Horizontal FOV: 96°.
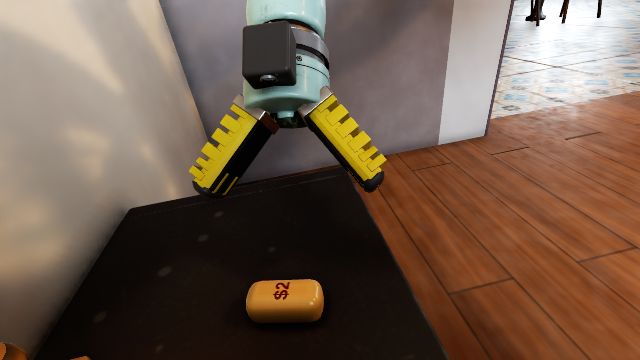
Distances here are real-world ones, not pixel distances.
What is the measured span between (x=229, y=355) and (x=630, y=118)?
1535mm

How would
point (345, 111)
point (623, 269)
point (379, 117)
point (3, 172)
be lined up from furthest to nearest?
point (379, 117) > point (623, 269) > point (3, 172) > point (345, 111)

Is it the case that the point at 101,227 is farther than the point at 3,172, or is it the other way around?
the point at 101,227

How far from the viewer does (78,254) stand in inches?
11.88

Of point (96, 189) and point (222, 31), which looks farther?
point (222, 31)

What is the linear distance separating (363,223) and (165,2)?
0.76m

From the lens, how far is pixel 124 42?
492mm

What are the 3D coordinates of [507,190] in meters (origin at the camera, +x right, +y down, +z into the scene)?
(0.522, 0.029, 0.802)

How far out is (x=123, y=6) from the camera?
0.52 meters

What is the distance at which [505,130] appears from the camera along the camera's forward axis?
1107mm

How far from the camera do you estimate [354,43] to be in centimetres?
83.9

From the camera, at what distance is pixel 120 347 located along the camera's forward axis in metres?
0.23

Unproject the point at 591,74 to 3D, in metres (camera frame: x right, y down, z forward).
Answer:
(1.449, -0.563, 1.537)

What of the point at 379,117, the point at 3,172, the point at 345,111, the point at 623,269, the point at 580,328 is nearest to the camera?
the point at 345,111

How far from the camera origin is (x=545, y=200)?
74.9cm

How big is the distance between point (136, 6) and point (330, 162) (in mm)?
669

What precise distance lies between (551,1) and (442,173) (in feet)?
20.30

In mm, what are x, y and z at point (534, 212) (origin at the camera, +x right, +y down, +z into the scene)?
(534, 81, 717)

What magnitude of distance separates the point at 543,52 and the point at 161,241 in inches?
104.76

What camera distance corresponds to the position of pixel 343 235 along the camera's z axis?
0.989ft

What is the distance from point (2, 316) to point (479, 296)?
0.65 metres

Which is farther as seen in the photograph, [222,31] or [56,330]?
[222,31]

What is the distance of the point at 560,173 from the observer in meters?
0.84
